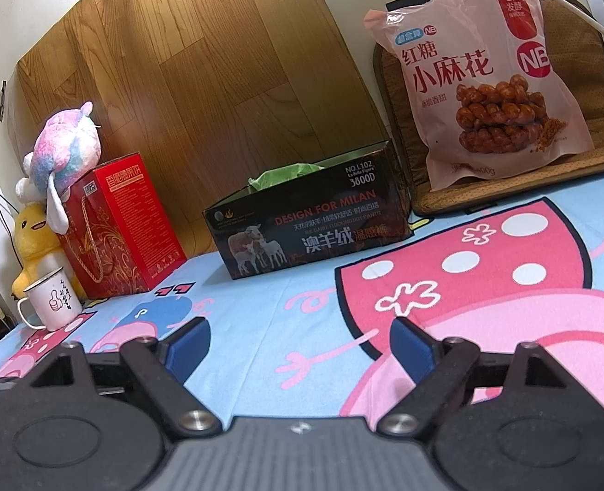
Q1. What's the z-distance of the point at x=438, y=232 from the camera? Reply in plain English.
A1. In this image, the depth of the point at x=438, y=232 is roughly 278 mm.

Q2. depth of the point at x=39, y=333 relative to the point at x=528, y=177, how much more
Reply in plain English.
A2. The depth gap between the point at x=528, y=177 and the farther point at x=39, y=333 is 187 mm.

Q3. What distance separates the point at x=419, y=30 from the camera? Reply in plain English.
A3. The point at x=419, y=30 lies at roughly 313 mm from the camera.

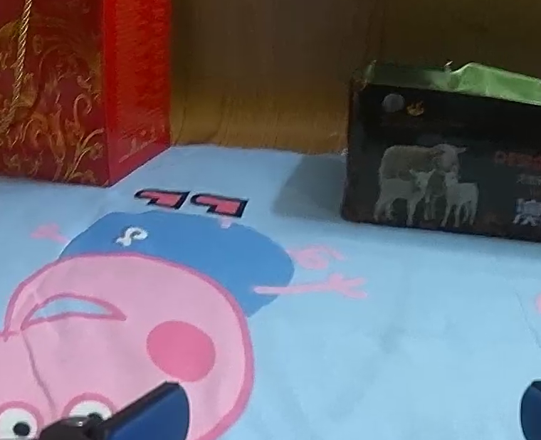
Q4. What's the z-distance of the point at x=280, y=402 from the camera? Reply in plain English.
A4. In this image, the depth of the point at x=280, y=402 is roughly 174 mm.

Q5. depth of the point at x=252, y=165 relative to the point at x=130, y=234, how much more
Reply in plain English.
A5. The depth gap between the point at x=130, y=234 and the farther point at x=252, y=165 is 106 mm.

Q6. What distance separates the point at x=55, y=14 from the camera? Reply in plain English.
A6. The point at x=55, y=14 lies at roughly 314 mm from the camera.

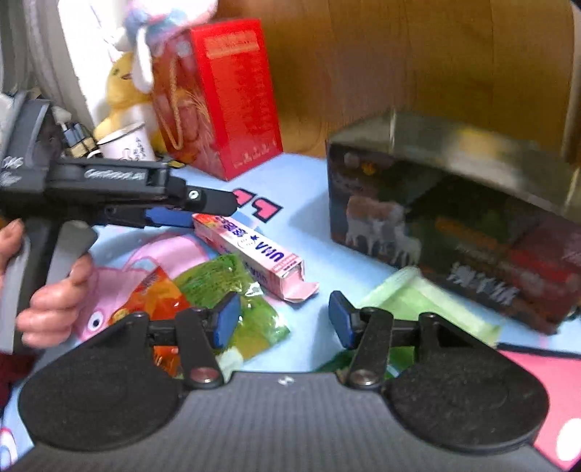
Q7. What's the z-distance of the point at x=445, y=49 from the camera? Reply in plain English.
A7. In this image, the depth of the point at x=445, y=49 is roughly 192 mm.

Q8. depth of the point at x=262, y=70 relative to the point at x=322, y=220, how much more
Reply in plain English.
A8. The depth gap between the point at x=322, y=220 and the farther point at x=262, y=70 is 62 mm.

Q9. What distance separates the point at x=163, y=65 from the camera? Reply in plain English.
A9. The point at x=163, y=65 lies at roughly 269 mm from the camera.

